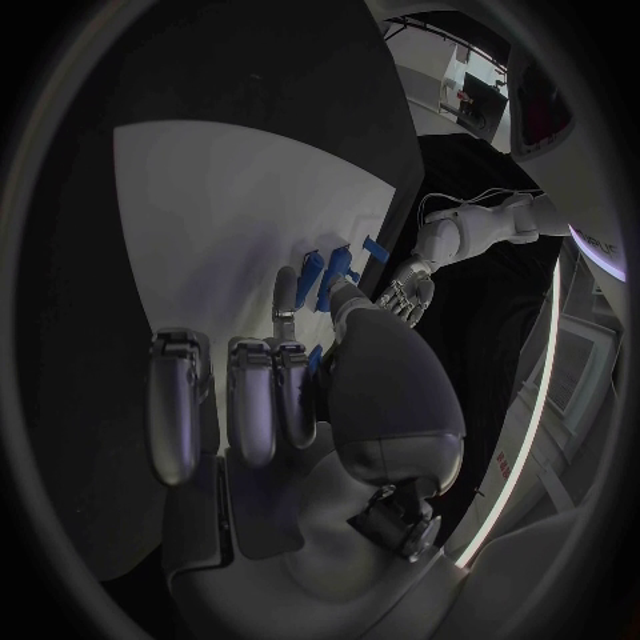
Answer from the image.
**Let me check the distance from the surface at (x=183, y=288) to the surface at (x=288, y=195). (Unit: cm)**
8

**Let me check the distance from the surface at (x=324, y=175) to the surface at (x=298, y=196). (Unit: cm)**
3

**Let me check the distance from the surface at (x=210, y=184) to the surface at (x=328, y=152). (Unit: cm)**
9

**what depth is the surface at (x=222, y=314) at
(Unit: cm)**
12

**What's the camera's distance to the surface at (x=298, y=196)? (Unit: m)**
0.12

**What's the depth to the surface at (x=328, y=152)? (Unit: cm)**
12

